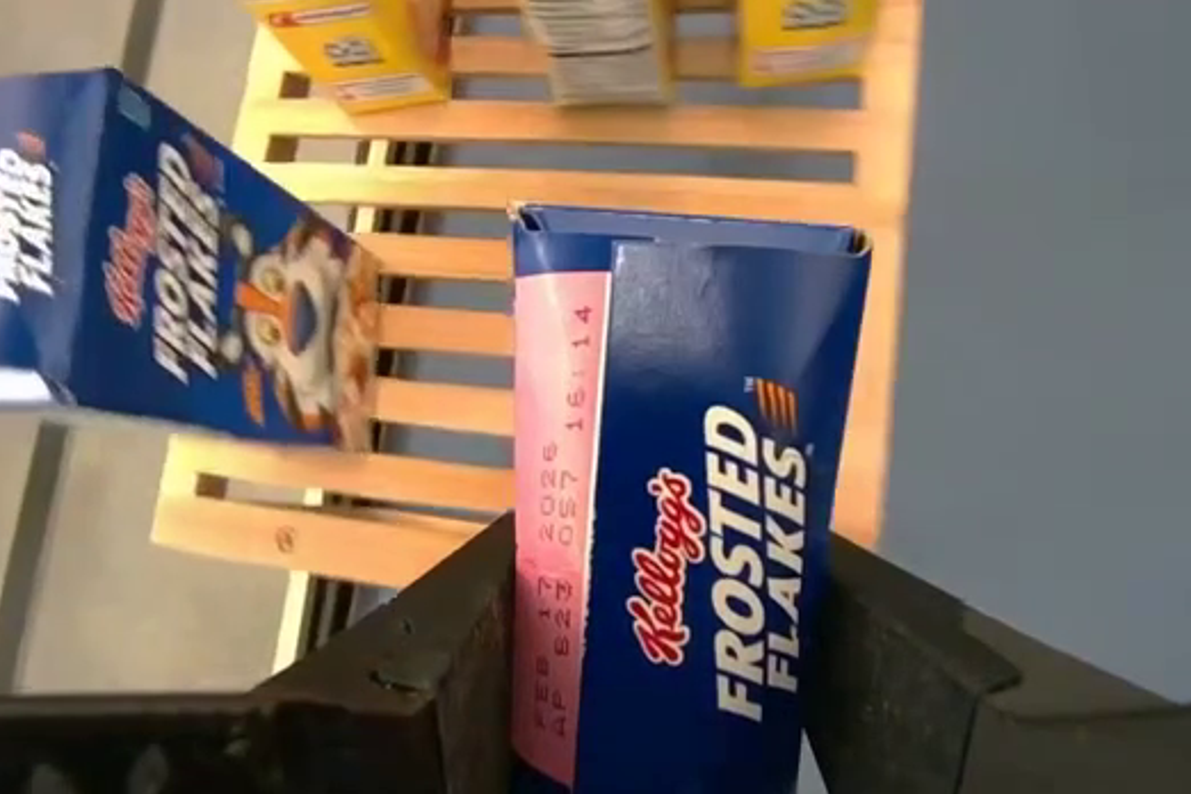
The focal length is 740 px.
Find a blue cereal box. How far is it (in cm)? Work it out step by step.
Pixel: (147, 290)
Endpoints: (136, 414), (170, 108)
Size in pixels = √((170 - 136)² + (414 - 108)²) = 308 px
Physical size ≈ 7.3 cm
Distance from the camera = focal length · physical size / size in pixels = 740 · 7.3 / 308 = 17.5 cm
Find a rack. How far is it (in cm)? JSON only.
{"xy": [338, 539], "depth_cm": 26.0}
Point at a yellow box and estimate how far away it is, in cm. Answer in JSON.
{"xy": [363, 42], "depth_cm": 24.2}
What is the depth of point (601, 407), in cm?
7.7
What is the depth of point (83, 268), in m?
0.151
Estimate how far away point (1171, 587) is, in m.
0.352
